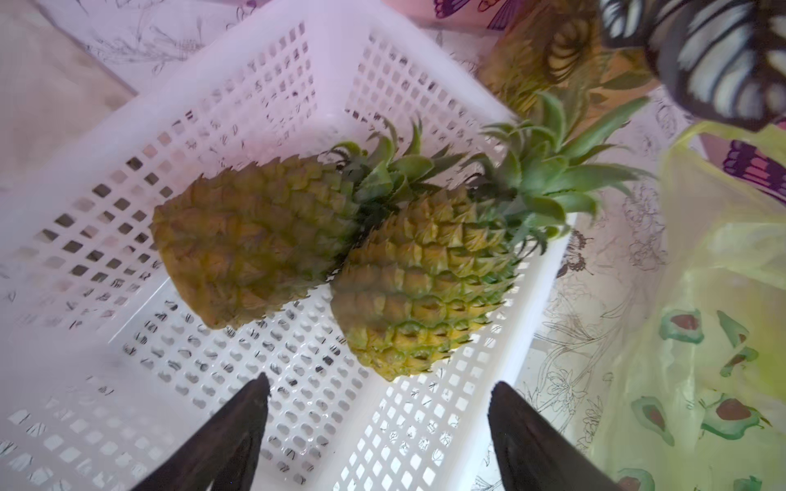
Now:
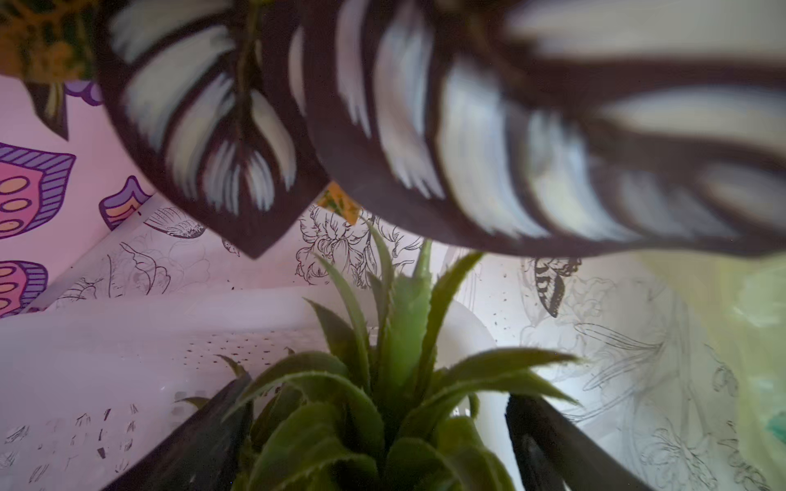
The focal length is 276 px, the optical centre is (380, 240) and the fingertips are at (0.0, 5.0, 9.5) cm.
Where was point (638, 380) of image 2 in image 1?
[571, 343]
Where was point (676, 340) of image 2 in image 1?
[601, 343]
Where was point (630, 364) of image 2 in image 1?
[572, 333]
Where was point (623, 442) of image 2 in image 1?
[544, 361]
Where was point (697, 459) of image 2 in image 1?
[573, 397]
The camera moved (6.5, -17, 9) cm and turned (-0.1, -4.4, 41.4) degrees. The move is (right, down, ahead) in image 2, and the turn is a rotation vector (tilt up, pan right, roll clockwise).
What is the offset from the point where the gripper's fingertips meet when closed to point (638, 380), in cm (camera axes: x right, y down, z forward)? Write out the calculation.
Match in image 1: (571, 343)
Lens distortion: small
Corrected for the turn = (571, 343) rotated by (0.1, 4.4, -41.4) degrees = (625, 180)
Shift in y = 180 - 380 = -200 px
Pixels from centre = 180 - 240 = -60 px
Depth = (focal length · move down - pixels from centre · move ahead) / shift = (276 · (-17) - (-60) · 9) / (-200) = (-4692 - (-540)) / (-200) = -4152 / (-200) = 20.8 cm
Right of the camera ≈ 19.6 cm
Down from the camera ≈ 9.9 cm
Offset = (right, down, depth) - fingertips = (19.6, 9.9, 20.8) - (0.0, 5.0, 9.5) = (19.6, 4.9, 11.3) cm
Is that point where the fingertips would close? no
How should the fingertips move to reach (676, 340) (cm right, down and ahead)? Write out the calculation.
Match in image 1: (601, 343)
Lens distortion: small
Corrected for the turn = (601, 343) rotated by (0.1, 4.4, -41.4) degrees = (651, 158)
Shift in y = 158 - 340 = -182 px
Pixels from centre = 158 - 240 = -82 px
Depth = (focal length · move down - pixels from centre · move ahead) / shift = (276 · (-17) - (-82) · 9) / (-182) = (-4692 - (-738)) / (-182) = -3954 / (-182) = 21.7 cm
Right of the camera ≈ 23.4 cm
Down from the camera ≈ 7.4 cm
Offset = (right, down, depth) - fingertips = (23.4, 7.4, 21.7) - (0.0, 5.0, 9.5) = (23.4, 2.4, 12.2) cm
Is that point where the fingertips would close? no
